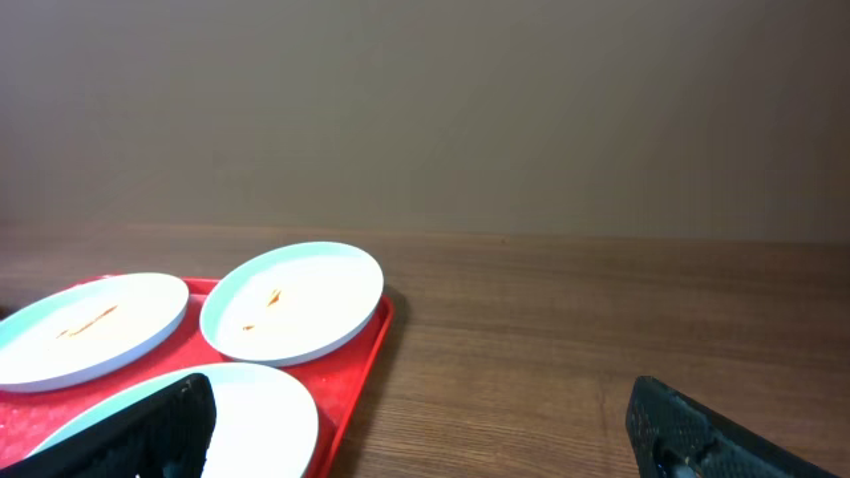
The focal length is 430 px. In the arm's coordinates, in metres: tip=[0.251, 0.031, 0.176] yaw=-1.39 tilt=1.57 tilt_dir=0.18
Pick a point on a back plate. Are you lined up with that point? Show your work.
Back plate: pixel (292, 302)
Going straight down, the gripper lands: below the image
Gap right in the image ≈ -0.144 m
Gap up in the image ≈ 0.310 m
Image right, in the arm's axes = (cos(yaw), sin(yaw)) = (cos(-1.39), sin(-1.39)) = (0.180, -0.984)
Image up, in the arm's axes = (-sin(yaw), cos(yaw)) = (0.984, 0.180)
Move = gap right × image right + gap up × image up = -0.144 × (0.180, -0.984) + 0.310 × (0.984, 0.180) = (0.279, 0.197) m
New position = tip + move = (0.251, 0.031) + (0.279, 0.197) = (0.530, 0.228) m
Distance to move = √(0.279² + 0.197²) = 0.342 m
Lined up (within 0.02 m)? 0.342 ≥ 0.02, so no
